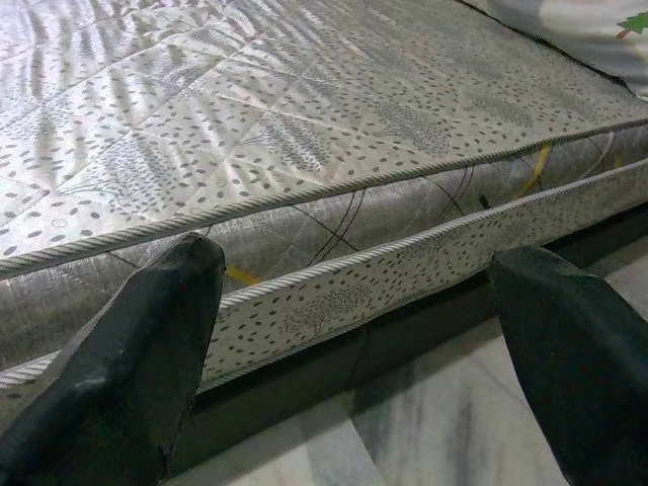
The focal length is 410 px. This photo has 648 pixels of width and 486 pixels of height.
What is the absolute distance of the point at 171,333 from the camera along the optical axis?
69 millimetres

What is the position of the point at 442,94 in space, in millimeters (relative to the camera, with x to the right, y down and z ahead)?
(158, -195, 551)

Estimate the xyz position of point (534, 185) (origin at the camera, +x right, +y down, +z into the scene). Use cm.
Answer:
(26.3, -6.8, 51.6)

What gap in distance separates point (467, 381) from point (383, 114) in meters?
0.51

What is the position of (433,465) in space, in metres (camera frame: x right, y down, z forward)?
(0.167, 0.348, 0.632)

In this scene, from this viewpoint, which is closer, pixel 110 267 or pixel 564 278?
pixel 564 278

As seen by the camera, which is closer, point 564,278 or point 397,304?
point 564,278

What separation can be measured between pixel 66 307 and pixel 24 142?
6.82 inches

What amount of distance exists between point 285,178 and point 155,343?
31.7cm

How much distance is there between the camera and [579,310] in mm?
68

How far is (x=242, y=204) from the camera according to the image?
0.34 meters

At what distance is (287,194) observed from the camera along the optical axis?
35.7cm

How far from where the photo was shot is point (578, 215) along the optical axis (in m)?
0.66

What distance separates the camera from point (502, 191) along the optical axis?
48.4 centimetres

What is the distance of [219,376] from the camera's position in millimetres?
421

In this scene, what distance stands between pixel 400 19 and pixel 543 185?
0.43 meters

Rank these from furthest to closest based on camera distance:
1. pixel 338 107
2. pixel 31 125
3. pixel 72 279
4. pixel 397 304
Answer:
pixel 397 304
pixel 338 107
pixel 31 125
pixel 72 279

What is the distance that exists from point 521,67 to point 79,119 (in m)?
0.66

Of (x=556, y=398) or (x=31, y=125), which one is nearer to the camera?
(x=556, y=398)

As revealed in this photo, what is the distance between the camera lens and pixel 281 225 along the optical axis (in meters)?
0.34

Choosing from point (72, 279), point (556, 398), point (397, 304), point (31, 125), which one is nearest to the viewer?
point (556, 398)

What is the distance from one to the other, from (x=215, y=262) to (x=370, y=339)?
1.573 feet

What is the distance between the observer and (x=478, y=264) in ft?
1.87
